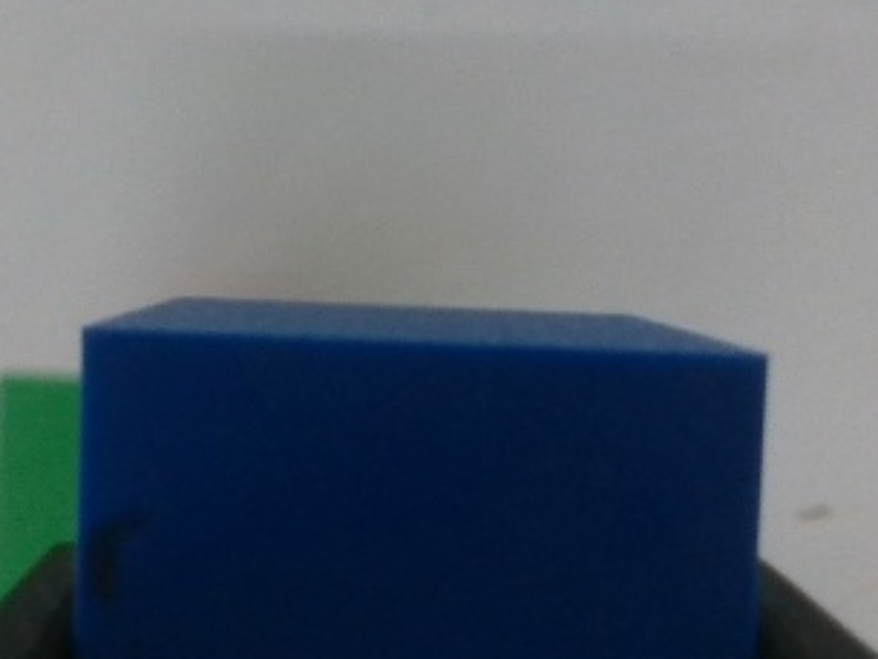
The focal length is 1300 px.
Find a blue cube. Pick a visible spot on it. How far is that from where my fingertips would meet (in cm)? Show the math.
Where the fingertips would meet: at (383, 656), depth ≈ 11.9 cm
Blue cube: at (415, 617), depth ≈ 10.2 cm
Ahead = object depth − fingertip depth = 10.2 − 11.9 = -1.7 cm
Right of the fingertips ≈ 0.1 cm
Down from the fingertips ≈ -0.8 cm
Straight-line distance = √(ahead² + right² + down²) = √((-1.7)² + 0.1² + (-0.8)²) = 1.9 cm
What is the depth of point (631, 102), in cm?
32.6
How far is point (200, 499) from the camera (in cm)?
10.2
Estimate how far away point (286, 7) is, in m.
0.332
